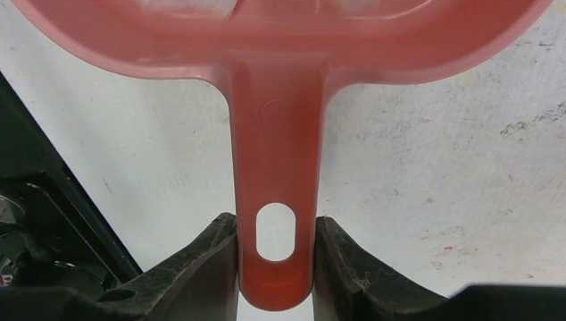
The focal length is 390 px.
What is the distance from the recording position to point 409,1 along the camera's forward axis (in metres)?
0.120

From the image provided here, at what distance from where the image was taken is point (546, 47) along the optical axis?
0.483ft

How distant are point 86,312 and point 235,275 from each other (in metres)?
0.052

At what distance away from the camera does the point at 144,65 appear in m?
0.102

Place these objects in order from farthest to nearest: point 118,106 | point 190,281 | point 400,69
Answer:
1. point 118,106
2. point 400,69
3. point 190,281

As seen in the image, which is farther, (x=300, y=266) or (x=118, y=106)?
(x=118, y=106)

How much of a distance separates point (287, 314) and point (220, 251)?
0.256 meters

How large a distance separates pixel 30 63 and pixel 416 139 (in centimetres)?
17.3

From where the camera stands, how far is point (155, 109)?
0.582 ft

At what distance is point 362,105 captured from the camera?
0.171m

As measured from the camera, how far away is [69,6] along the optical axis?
0.346 ft

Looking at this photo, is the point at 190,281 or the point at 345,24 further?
the point at 345,24

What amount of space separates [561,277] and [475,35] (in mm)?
249

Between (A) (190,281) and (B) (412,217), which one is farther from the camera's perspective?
(B) (412,217)

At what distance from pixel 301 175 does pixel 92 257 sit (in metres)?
0.210

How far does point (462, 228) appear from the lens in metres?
0.232

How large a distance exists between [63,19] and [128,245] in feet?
0.634

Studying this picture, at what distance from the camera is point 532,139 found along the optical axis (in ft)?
0.588

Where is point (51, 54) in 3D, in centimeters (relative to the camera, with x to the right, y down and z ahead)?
(-9.5, -4.4, 15.9)

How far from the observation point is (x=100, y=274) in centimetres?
26.5

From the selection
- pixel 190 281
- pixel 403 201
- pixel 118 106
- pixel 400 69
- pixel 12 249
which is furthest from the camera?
pixel 12 249

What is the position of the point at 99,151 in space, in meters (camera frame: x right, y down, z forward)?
(-0.095, -0.005, 0.199)

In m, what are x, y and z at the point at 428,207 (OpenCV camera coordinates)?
(0.083, 0.027, 0.220)
